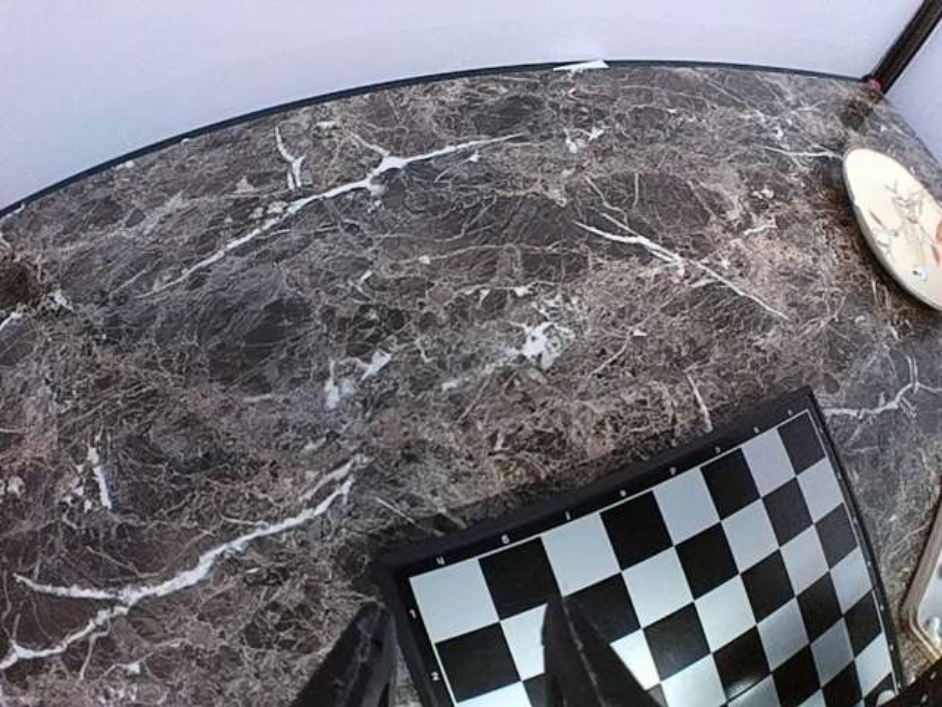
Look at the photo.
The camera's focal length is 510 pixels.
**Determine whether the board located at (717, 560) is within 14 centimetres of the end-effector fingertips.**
Nope

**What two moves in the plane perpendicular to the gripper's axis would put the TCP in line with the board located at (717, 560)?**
13.2 centimetres right, 10.1 centimetres down

